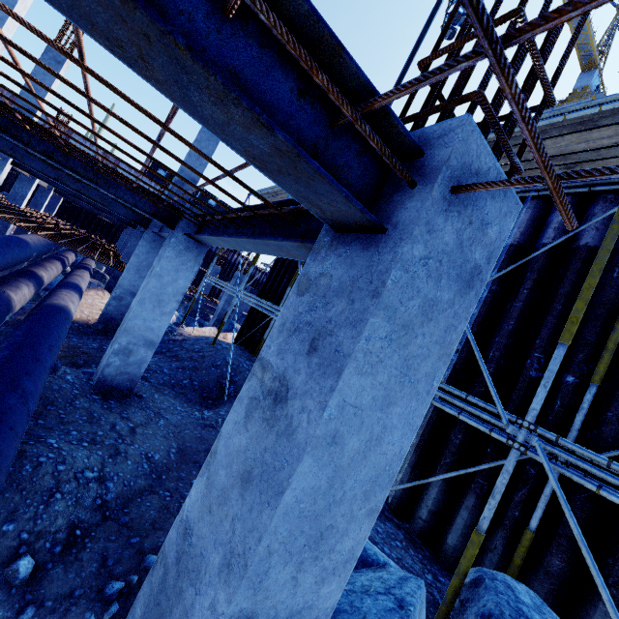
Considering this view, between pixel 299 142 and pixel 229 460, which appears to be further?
pixel 229 460

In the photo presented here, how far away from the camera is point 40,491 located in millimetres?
2900

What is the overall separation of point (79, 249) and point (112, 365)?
643 centimetres

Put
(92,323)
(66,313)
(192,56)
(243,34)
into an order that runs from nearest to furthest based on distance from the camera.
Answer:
1. (192,56)
2. (243,34)
3. (66,313)
4. (92,323)

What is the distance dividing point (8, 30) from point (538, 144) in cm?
1174

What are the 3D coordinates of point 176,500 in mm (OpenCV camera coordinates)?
(-1590, 2283, 3699)

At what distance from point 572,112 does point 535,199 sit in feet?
6.02

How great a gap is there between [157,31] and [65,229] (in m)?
18.7

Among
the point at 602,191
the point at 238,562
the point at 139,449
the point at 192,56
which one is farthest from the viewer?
the point at 602,191

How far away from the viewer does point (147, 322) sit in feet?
17.5

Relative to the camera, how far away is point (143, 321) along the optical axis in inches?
209

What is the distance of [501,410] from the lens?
3121 millimetres

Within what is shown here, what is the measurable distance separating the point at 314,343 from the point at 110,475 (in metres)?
3.66

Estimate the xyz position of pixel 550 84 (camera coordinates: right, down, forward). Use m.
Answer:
(1.16, -1.08, 1.49)

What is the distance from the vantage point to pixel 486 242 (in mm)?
1423

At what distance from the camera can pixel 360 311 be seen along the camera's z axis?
1183 millimetres

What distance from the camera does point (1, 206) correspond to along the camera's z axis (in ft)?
36.8

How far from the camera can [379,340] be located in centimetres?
119

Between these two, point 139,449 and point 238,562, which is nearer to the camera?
point 238,562

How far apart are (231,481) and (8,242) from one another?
785 cm

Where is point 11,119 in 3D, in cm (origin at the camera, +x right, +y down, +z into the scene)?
(-389, -248, 404)

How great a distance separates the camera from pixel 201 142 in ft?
31.6

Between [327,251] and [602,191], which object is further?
[602,191]
